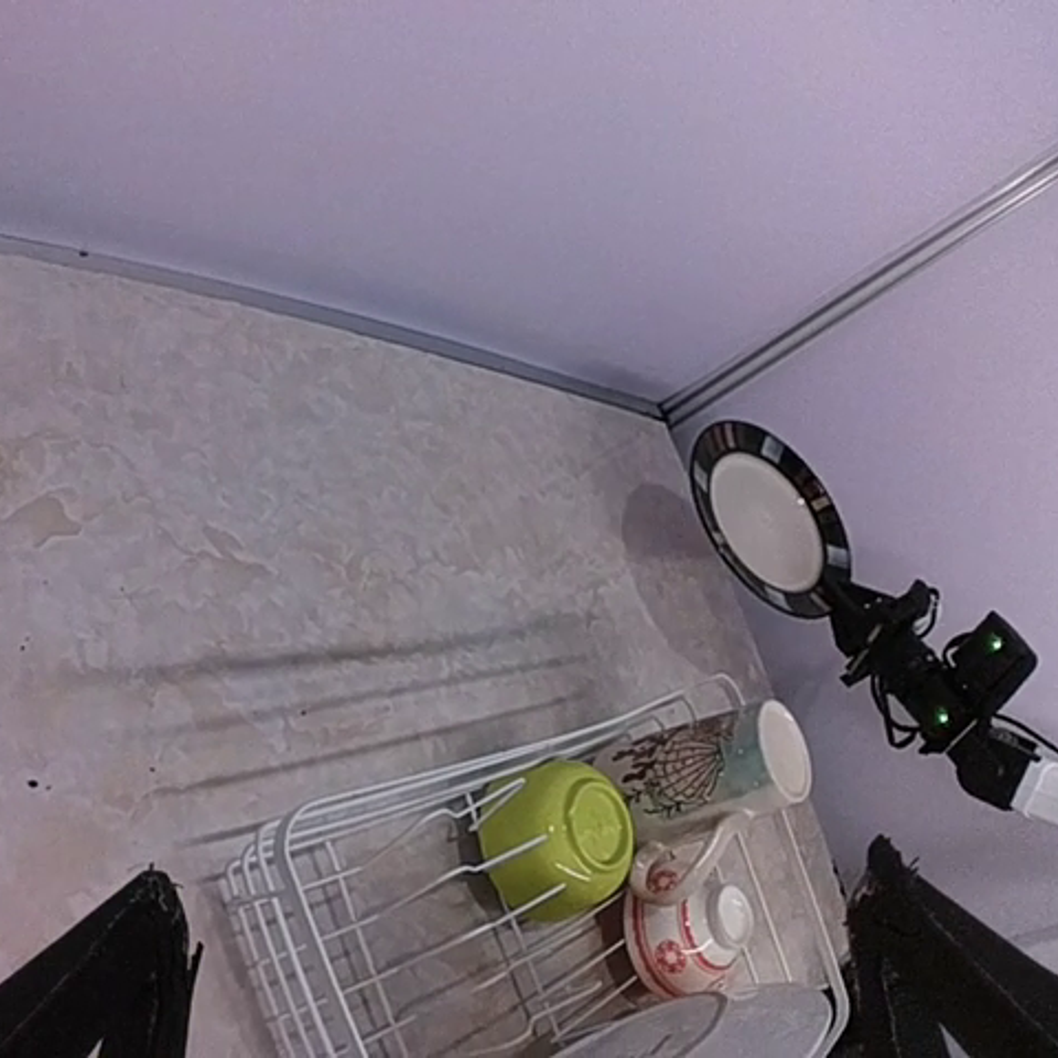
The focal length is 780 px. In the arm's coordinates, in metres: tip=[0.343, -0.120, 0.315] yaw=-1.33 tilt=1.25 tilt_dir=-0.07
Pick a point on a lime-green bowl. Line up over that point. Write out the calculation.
Lime-green bowl: at (565, 805)
Going straight down, the gripper lands at: (50, 963)
Gap right in the image ≈ 0.262 m
Gap up in the image ≈ 0.131 m
Image right, in the arm's axes = (cos(yaw), sin(yaw)) = (cos(-1.33), sin(-1.33)) = (0.238, -0.971)
Image up, in the arm's axes = (-sin(yaw), cos(yaw)) = (0.971, 0.238)
Move = gap right × image right + gap up × image up = 0.262 × (0.238, -0.971) + 0.131 × (0.971, 0.238) = (0.190, -0.223) m
Goal = tip + move = (0.343, -0.120) + (0.190, -0.223) = (0.533, -0.343) m
Length of the move = √(0.190² + (-0.223)²) = 0.293 m
Lined up before moving (within 0.02 m)? 0.293 ≥ 0.02, so no
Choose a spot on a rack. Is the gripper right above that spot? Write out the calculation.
Rack: at (380, 942)
Going straight down, the gripper lands at: (50, 963)
Gap right in the image ≈ 0.181 m
Gap up in the image ≈ 0.046 m
Image right, in the arm's axes = (cos(yaw), sin(yaw)) = (cos(-1.33), sin(-1.33)) = (0.238, -0.971)
Image up, in the arm's axes = (-sin(yaw), cos(yaw)) = (0.971, 0.238)
Move = gap right × image right + gap up × image up = 0.181 × (0.238, -0.971) + 0.046 × (0.971, 0.238) = (0.088, -0.165) m
Goal = tip + move = (0.343, -0.120) + (0.088, -0.165) = (0.431, -0.285) m
Length of the move = √(0.088² + (-0.165)²) = 0.187 m
Lined up (within 0.02 m)? 0.187 ≥ 0.02, so no
